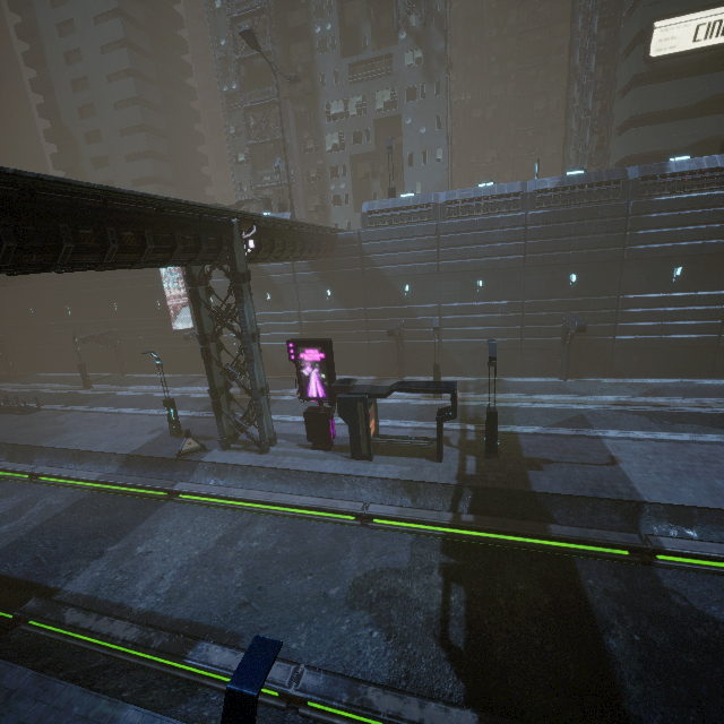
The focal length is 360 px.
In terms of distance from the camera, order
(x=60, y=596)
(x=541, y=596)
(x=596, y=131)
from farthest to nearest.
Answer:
(x=596, y=131) → (x=60, y=596) → (x=541, y=596)

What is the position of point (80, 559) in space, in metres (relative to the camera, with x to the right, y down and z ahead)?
(-11.45, 8.04, 14.75)

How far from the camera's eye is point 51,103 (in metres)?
48.5

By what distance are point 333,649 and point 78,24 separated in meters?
69.1

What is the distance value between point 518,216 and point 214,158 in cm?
7418

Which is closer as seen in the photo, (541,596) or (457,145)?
(541,596)

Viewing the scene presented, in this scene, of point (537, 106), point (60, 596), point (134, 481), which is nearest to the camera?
point (60, 596)

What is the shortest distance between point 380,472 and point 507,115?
61684 mm

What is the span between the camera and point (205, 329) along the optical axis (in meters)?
18.9

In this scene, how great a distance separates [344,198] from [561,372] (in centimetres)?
2983

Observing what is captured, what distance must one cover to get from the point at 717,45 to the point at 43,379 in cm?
6872

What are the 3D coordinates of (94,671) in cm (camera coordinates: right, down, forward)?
(-755, 873, 1022)

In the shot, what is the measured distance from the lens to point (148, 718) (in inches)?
325

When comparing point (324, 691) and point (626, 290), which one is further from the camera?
point (626, 290)

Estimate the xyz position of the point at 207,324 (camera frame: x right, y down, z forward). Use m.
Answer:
(-8.23, -2.02, 19.30)

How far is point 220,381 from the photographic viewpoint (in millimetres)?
20141

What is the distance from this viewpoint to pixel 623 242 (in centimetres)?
2378

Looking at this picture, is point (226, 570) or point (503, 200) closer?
point (226, 570)

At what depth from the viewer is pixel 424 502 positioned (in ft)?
51.9

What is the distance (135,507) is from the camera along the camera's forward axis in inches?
703

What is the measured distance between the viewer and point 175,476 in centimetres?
1961

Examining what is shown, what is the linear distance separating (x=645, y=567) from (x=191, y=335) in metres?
32.3

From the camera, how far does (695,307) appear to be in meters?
23.7
